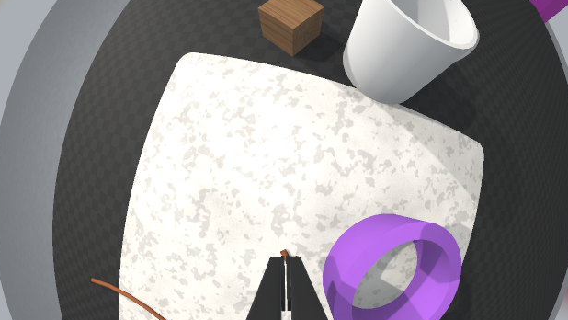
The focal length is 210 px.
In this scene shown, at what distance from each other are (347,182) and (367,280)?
3.34 inches

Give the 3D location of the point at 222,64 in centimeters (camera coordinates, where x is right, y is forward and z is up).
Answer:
(-5.5, 17.5, 8.6)

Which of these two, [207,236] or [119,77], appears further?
[119,77]

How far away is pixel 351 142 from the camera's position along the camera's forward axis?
0.536 feet

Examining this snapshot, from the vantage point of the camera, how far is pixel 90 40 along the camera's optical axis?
1.06m

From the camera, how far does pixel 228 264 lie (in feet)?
0.50

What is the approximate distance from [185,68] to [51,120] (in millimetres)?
2009

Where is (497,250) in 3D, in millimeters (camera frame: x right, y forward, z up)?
(250, 144, -105)

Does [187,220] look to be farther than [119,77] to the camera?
No

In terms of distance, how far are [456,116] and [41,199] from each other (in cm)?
229.6

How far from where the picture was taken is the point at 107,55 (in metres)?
0.18

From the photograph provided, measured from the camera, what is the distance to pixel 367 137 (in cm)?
16.4

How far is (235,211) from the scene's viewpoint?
0.16 metres

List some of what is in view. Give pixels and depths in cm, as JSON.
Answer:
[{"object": "cube", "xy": [290, 21], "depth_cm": 13.8}, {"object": "mug", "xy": [403, 47], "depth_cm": 9.6}]

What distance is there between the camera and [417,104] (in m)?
0.17

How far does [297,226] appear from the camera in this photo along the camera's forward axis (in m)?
0.16

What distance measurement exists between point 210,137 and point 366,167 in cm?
12.7
